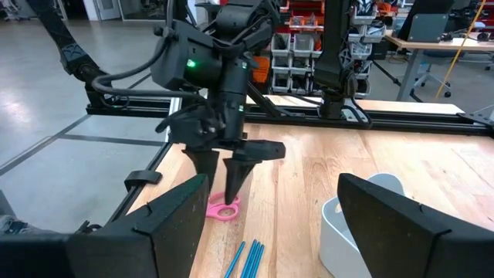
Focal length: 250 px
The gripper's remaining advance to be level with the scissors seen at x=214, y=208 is 23.4cm.
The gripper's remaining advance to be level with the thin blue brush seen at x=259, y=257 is 15.2cm.
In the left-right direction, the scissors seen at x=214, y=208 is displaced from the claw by 6.4cm left.
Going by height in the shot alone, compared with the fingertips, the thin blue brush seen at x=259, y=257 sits lower.
